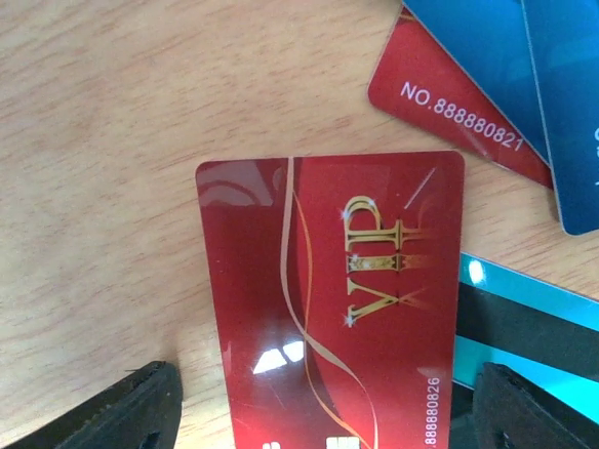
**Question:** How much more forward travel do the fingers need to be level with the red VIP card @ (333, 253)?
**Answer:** 0.5cm

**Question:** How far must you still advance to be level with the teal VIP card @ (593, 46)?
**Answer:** 0.9cm

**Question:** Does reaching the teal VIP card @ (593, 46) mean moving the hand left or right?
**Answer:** right

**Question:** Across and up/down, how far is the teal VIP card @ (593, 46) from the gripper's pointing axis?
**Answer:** right by 4.7cm and up by 7.3cm

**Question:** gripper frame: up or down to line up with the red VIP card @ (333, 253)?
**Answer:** up

